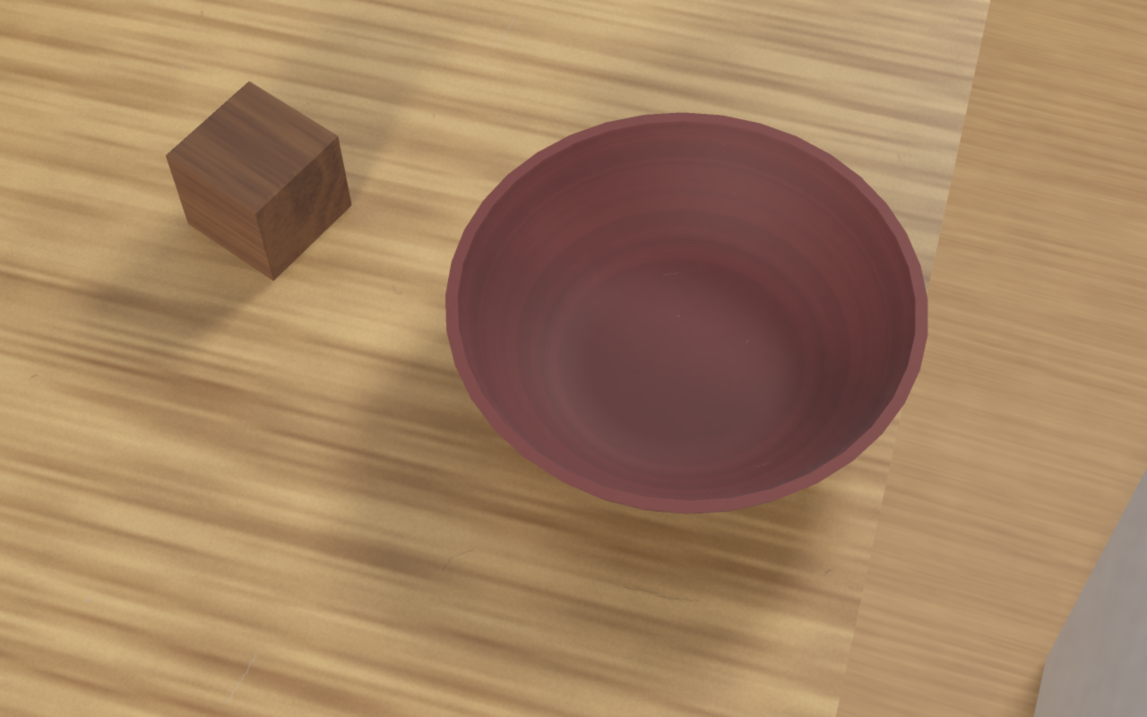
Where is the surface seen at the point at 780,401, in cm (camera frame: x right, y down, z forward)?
(5.2, 1.1, 44.9)

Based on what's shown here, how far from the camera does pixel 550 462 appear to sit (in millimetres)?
408

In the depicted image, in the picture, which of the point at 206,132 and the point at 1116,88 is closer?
the point at 206,132

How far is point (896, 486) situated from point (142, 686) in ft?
3.21

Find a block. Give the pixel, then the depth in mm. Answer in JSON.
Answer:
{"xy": [261, 179], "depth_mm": 454}

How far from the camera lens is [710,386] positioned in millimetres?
451

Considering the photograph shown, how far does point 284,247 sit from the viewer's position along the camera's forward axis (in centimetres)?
47.0

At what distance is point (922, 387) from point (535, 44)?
35.76 inches

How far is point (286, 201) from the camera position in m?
0.46

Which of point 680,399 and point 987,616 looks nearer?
point 680,399

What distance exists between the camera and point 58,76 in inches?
20.32

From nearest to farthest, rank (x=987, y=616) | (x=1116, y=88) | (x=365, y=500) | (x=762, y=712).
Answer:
1. (x=762, y=712)
2. (x=365, y=500)
3. (x=987, y=616)
4. (x=1116, y=88)

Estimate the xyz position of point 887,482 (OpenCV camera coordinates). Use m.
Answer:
(0.235, 0.093, 1.332)

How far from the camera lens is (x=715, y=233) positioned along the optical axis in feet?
1.55

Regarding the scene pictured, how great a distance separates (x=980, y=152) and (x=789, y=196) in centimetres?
108.3

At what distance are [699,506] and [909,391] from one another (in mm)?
59

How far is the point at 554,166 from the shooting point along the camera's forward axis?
1.504ft

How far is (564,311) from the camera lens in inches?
18.21
